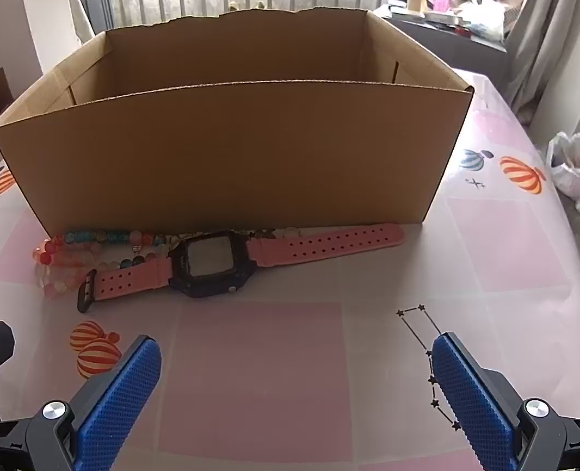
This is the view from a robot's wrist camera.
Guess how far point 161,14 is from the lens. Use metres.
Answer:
1.659 metres
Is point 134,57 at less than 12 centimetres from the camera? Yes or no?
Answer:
No
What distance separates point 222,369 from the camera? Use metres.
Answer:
0.167 metres
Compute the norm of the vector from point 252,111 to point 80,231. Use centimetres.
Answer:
16.4 centimetres
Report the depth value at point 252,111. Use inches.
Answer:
6.2 inches
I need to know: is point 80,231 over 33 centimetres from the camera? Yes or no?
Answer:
No
